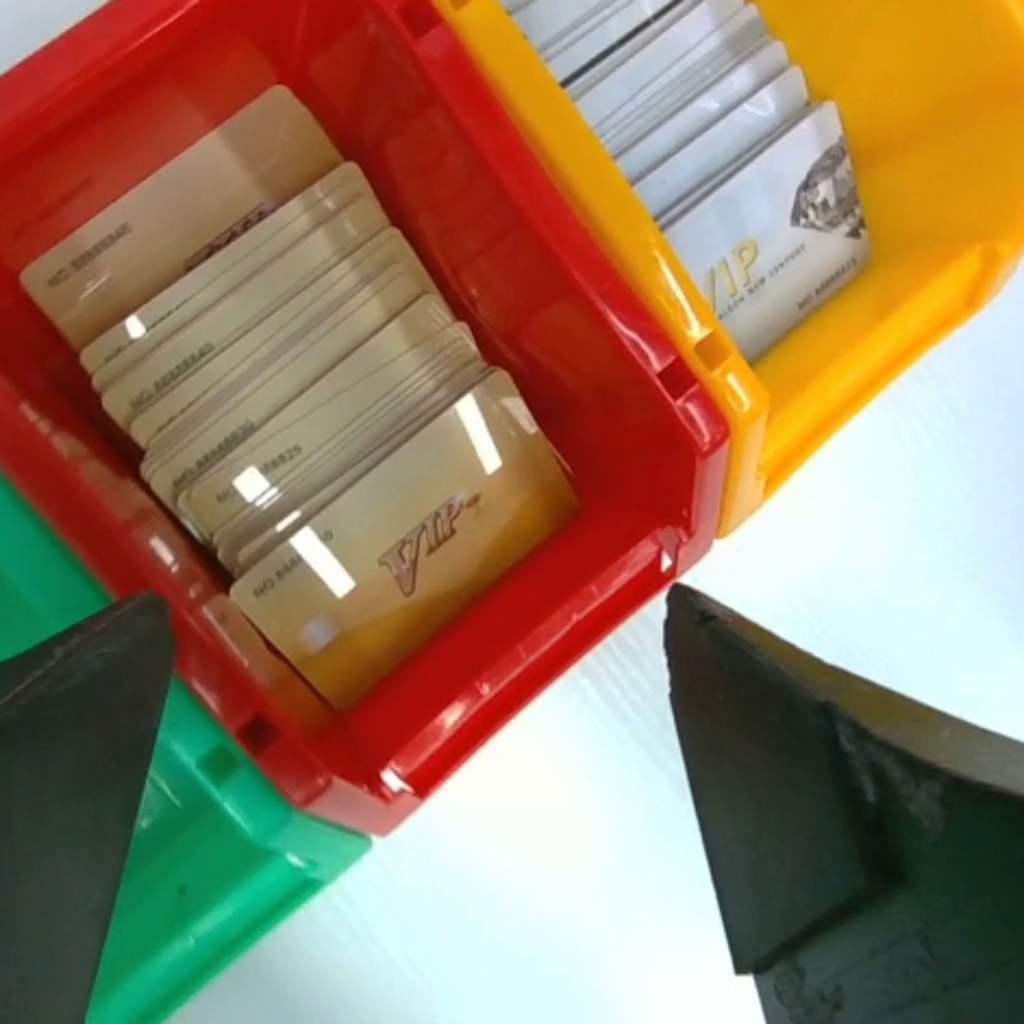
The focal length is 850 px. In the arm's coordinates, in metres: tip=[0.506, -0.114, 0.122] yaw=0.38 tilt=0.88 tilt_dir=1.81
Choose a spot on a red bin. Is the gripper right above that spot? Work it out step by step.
Red bin: pixel (129, 88)
Going straight down, the gripper lands at: (367, 576)
Gap right in the image ≈ -0.053 m
Gap up in the image ≈ 0.103 m
Image right, in the arm's axes = (cos(yaw), sin(yaw)) = (cos(0.38), sin(0.38)) = (0.929, 0.371)
Image up, in the arm's axes = (-sin(yaw), cos(yaw)) = (-0.371, 0.929)
Move = gap right × image right + gap up × image up = -0.053 × (0.929, 0.371) + 0.103 × (-0.371, 0.929) = (-0.087, 0.076) m
New position = tip + move = (0.506, -0.114) + (-0.087, 0.076) = (0.419, -0.038) m
Length of the move = √((-0.087)² + 0.076²) = 0.116 m
Lined up (within 0.02 m)? 0.116 ≥ 0.02, so no
